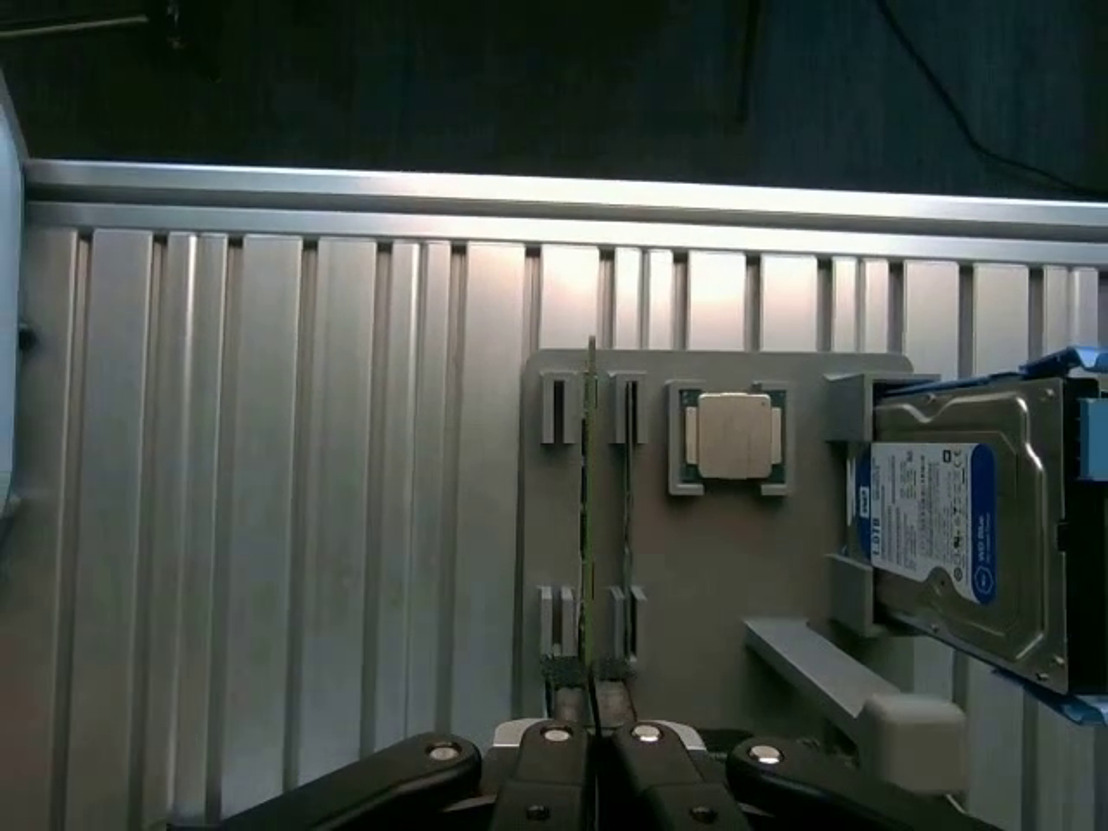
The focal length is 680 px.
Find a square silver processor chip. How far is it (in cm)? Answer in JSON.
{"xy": [731, 435], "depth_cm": 34.5}
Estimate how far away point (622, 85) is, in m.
1.24
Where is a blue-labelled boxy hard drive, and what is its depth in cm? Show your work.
Location: (944, 521)
Edge pixels: (977, 378), (977, 655)
Apparent span = 655 - 378 = 277 px
Actual span: about 10.4 cm
Depth = focal length * actual span / apparent span = 680 * 10.4 / 277 = 25.5 cm
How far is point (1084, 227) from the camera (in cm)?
37.7
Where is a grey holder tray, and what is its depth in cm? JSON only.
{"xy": [727, 573], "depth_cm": 35.6}
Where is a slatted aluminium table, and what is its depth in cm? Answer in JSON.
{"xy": [314, 521], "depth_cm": 35.8}
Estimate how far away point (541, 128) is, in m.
1.22
